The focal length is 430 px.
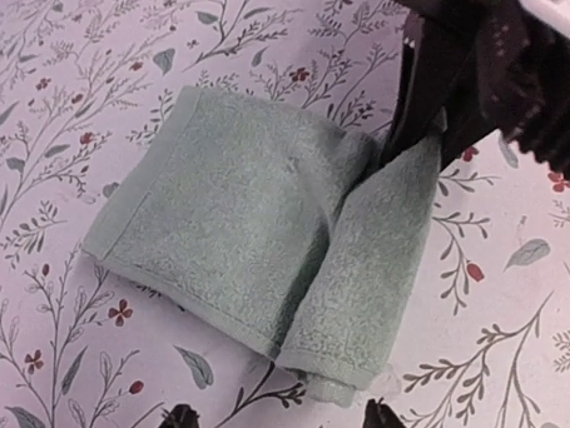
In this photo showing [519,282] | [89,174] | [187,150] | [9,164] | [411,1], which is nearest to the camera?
[411,1]

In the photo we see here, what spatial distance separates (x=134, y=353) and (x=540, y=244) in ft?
0.718

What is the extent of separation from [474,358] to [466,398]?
0.063 feet

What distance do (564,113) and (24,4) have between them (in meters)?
0.609

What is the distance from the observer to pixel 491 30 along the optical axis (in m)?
0.096

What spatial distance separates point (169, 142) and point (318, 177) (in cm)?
9.6

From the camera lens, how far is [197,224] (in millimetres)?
211

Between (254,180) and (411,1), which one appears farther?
(254,180)

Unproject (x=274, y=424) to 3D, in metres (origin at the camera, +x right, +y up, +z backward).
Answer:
(-0.004, -0.094, -0.175)

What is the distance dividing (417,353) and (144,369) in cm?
13.2

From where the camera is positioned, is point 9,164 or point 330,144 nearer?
point 330,144

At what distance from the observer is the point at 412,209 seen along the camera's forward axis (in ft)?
0.572

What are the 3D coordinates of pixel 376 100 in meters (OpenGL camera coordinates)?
(0.059, 0.073, -0.264)

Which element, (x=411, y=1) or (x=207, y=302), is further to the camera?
(x=207, y=302)

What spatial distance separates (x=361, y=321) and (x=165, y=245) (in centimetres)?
10.5

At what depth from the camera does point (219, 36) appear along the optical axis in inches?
12.75

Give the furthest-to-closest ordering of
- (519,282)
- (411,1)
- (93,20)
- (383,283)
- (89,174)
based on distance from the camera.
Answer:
1. (93,20)
2. (89,174)
3. (519,282)
4. (383,283)
5. (411,1)

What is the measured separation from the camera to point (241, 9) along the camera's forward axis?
0.342 metres

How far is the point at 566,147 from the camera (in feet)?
0.273

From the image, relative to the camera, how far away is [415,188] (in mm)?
177

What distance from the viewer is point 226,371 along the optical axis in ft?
0.627

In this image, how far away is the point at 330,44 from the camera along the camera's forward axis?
0.985ft

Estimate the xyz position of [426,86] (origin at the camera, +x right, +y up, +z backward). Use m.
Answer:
(0.057, 0.051, -0.159)
